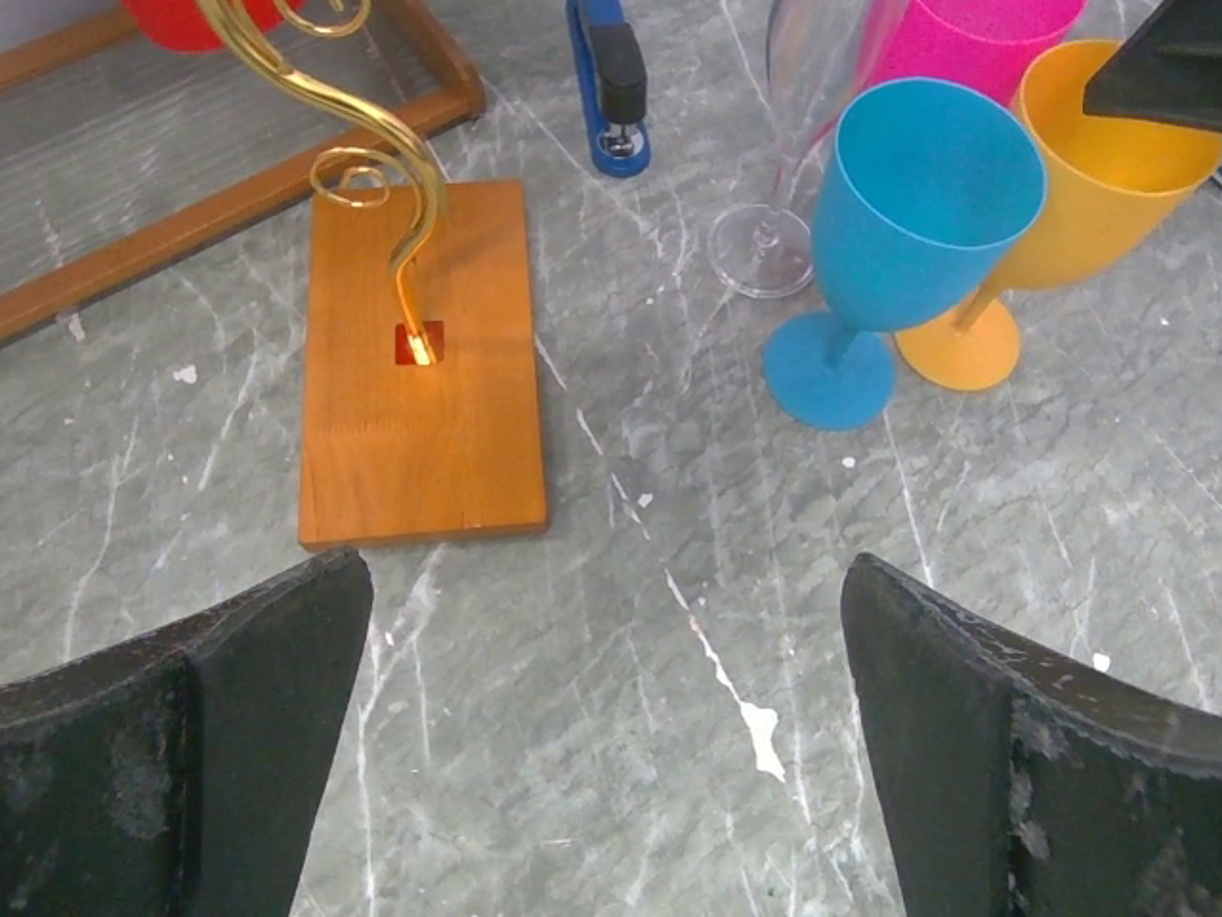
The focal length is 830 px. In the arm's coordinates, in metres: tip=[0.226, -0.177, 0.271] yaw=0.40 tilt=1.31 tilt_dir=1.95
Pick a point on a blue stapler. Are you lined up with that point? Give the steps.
Blue stapler: at (611, 86)
Where the gripper would land, going straight down: (591, 725)
Error right in the image ≈ 0.000 m
Error up in the image ≈ 0.334 m
Image right, in the arm's axes = (cos(yaw), sin(yaw)) = (cos(0.40), sin(0.40)) = (0.921, 0.389)
Image up, in the arm's axes = (-sin(yaw), cos(yaw)) = (-0.389, 0.921)
Move = error right · image right + error up · image up = 0.000 · (0.921, 0.389) + 0.334 · (-0.389, 0.921) = (-0.130, 0.308) m
Target = tip + move = (0.226, -0.177) + (-0.130, 0.308) = (0.096, 0.131) m
Distance to move = √((-0.130)² + 0.308²) = 0.334 m
Lined up (within 0.02 m)? 0.334 ≥ 0.02, so no
